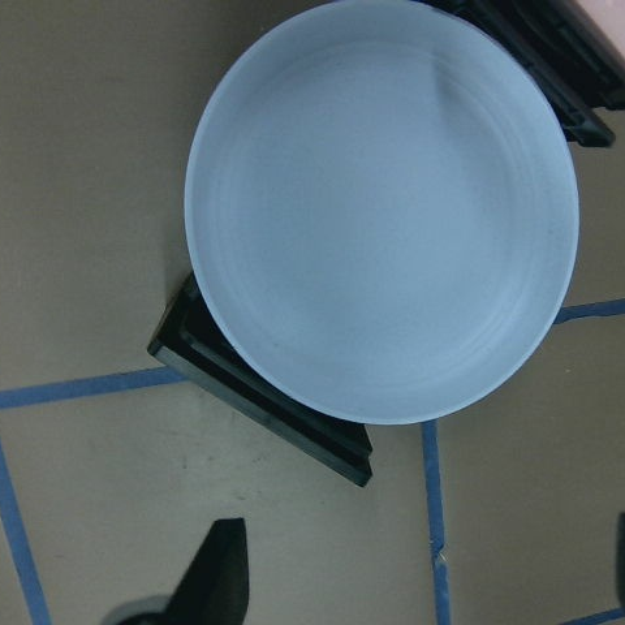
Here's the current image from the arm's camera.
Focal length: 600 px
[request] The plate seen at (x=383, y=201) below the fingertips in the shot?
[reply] No.
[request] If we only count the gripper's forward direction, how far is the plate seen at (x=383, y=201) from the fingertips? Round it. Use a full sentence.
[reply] Depth-wise, along the approach, the plate seen at (x=383, y=201) lies in front of the fingers by 0.17m.
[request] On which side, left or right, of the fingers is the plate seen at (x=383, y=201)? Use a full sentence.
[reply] The plate seen at (x=383, y=201) lies to the gripper's left.
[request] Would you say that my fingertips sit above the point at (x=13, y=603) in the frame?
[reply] Yes.
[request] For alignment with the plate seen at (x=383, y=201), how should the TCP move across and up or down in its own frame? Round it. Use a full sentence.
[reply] Aligning the claw with the plate seen at (x=383, y=201) in the end effector's frame takes 0.01m to the left and 0.10m up.
